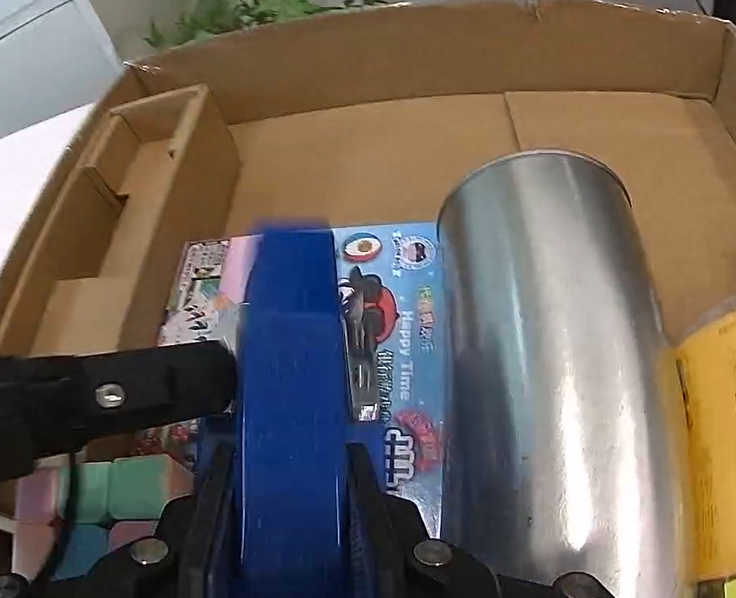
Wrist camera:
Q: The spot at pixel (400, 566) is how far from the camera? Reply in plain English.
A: Relative to the camera, the spot at pixel (400, 566) sits at a depth of 7 centimeters.
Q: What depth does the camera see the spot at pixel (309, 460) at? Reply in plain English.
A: The spot at pixel (309, 460) is at a depth of 10 centimeters.
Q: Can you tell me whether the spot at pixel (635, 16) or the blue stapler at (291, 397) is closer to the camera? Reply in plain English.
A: In this photo, of the spot at pixel (635, 16) and the blue stapler at (291, 397), the one closer to the camera is the blue stapler at (291, 397).
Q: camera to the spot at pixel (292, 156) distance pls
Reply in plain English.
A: The camera sees the spot at pixel (292, 156) at a depth of 32 centimeters.
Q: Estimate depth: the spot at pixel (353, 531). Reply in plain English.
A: From the viewpoint of this photo, the spot at pixel (353, 531) is 9 centimeters away.
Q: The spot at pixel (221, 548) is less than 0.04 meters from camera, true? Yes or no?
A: No.
